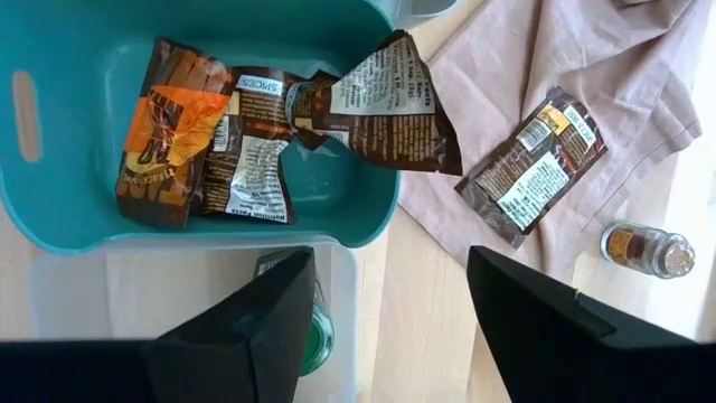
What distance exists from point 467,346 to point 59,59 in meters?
0.38

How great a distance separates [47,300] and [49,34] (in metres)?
0.19

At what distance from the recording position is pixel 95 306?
0.27 meters

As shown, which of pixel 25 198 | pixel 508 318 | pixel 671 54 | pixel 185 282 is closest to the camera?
pixel 508 318

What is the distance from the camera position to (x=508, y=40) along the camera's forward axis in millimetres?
297

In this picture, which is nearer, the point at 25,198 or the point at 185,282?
the point at 25,198

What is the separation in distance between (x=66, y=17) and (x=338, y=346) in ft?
0.97

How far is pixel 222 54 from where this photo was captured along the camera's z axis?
255mm

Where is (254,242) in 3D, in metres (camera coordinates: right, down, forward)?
(-0.067, 0.027, 0.237)

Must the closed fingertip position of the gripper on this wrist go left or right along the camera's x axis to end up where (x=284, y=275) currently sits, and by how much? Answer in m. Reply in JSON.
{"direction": "left", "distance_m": 0.027}

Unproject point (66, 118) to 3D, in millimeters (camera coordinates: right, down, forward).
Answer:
(-176, -50, 217)

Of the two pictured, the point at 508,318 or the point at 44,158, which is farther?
the point at 44,158

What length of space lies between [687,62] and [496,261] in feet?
1.30

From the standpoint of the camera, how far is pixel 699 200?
36.4 centimetres

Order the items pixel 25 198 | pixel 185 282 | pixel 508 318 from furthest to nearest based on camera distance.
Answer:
pixel 185 282, pixel 25 198, pixel 508 318

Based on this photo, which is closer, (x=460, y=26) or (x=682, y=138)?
(x=460, y=26)

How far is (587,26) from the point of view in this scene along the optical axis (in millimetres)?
295

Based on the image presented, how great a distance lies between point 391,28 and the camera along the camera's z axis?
20.0 cm

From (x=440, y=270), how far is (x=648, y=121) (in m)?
0.23

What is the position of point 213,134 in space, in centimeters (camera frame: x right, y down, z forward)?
(-9.5, -4.4, 23.9)

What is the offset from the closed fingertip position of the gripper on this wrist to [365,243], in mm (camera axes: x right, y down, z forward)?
(-6, 7, 109)

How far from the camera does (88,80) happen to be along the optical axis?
23.5 cm

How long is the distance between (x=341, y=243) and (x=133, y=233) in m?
0.12

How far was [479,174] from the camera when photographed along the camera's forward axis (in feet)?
1.01

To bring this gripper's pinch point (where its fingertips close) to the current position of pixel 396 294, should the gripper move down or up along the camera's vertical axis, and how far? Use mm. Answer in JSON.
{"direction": "down", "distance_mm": 64}

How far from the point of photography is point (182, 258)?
0.921 feet

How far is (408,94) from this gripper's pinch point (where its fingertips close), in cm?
11.7
